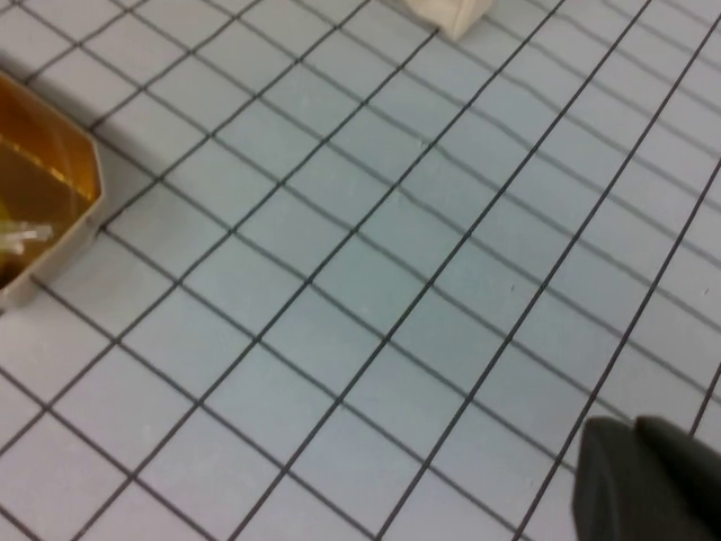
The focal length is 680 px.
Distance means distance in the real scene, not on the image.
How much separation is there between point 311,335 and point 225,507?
0.284 ft

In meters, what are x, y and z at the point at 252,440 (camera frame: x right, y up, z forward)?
(-0.043, -0.072, 0.301)

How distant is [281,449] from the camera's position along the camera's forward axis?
0.301 meters

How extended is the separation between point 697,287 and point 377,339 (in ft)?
0.630

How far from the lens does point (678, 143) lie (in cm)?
43.6

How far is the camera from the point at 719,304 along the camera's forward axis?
1.262 ft

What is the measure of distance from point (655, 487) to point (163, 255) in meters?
0.276

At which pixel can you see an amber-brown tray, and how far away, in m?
(79,186), 0.338 m

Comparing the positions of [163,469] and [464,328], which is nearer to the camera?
[163,469]

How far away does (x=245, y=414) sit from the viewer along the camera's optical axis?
30.5 centimetres

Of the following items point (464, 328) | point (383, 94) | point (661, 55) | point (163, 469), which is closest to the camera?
point (163, 469)

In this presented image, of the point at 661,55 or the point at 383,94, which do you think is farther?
the point at 661,55

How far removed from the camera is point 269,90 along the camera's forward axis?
38.8 centimetres

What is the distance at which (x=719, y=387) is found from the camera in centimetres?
36.1

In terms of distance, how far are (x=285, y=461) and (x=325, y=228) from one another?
12.1 centimetres

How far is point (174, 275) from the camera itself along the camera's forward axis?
327 millimetres

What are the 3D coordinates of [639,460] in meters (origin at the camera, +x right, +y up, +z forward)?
(0.041, -0.026, 0.097)

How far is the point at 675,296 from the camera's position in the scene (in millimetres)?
380
